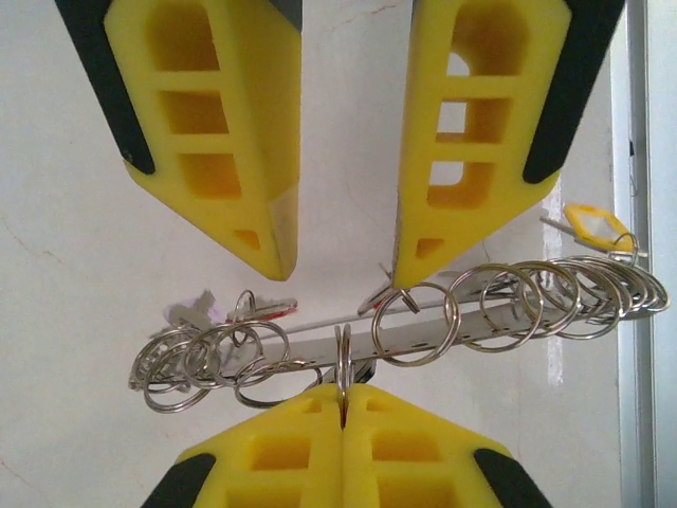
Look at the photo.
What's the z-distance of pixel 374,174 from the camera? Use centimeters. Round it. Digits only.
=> 24
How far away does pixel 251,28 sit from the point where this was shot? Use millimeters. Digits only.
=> 68
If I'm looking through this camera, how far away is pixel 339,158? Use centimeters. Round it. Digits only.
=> 24
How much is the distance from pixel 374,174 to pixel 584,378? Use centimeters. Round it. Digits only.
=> 17
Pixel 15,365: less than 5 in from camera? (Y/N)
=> N.
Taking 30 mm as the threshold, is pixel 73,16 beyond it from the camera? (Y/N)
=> Y.
